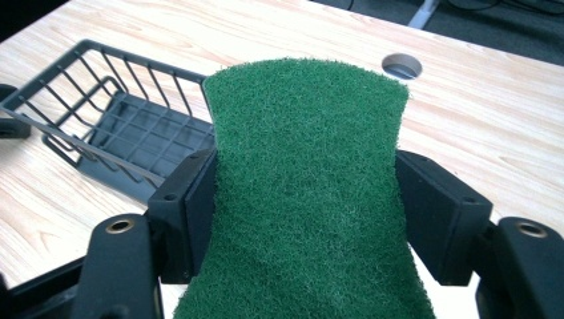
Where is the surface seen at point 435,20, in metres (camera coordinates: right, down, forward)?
(0.786, -0.708, 1.464)

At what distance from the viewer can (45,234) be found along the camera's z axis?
27.2cm

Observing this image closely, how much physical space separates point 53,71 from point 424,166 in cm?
29.6

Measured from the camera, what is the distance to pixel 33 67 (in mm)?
404

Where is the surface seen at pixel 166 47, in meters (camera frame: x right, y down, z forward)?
(-0.165, -0.162, 0.415)

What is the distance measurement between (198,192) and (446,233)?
0.062 m

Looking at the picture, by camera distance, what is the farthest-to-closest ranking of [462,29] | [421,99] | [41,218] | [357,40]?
[462,29] → [357,40] → [421,99] → [41,218]

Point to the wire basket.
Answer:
(100, 113)

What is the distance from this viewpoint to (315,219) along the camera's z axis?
0.265ft

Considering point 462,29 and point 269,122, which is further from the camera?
point 462,29

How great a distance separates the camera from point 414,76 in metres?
0.365

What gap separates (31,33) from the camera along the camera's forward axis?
44.7cm

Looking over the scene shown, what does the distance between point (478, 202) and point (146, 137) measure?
28.2 centimetres

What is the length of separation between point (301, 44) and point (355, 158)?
1.160 feet

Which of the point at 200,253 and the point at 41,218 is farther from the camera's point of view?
the point at 41,218

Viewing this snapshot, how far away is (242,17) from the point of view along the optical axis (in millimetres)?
443

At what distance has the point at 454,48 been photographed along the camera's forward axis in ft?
1.259

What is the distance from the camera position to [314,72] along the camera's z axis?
96mm
